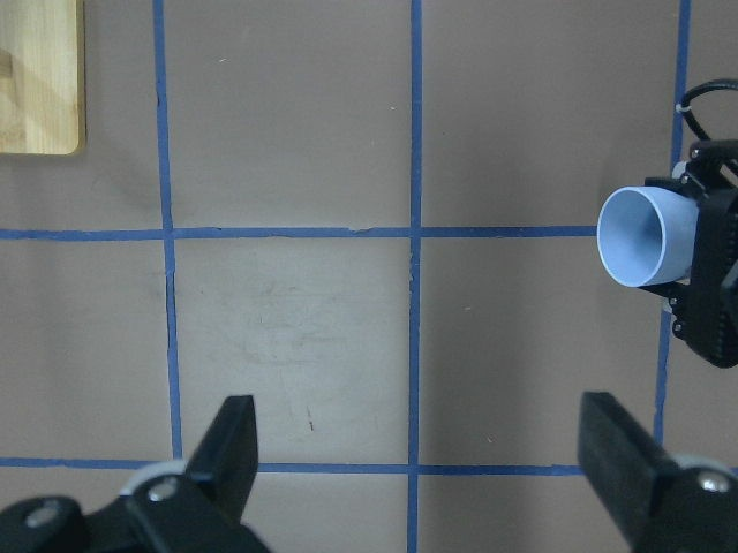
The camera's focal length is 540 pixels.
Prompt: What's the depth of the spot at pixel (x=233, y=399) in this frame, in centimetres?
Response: Approximately 14.0 cm.

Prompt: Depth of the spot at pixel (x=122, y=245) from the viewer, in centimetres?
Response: Approximately 52.5 cm.

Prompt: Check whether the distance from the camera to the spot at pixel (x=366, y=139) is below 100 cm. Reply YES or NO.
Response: YES.

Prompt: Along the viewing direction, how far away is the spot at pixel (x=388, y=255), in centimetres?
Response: Approximately 51.7 cm.

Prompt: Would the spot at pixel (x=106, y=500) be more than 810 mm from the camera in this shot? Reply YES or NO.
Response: NO.

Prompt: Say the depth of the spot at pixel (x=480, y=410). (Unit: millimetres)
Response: Approximately 531 mm.

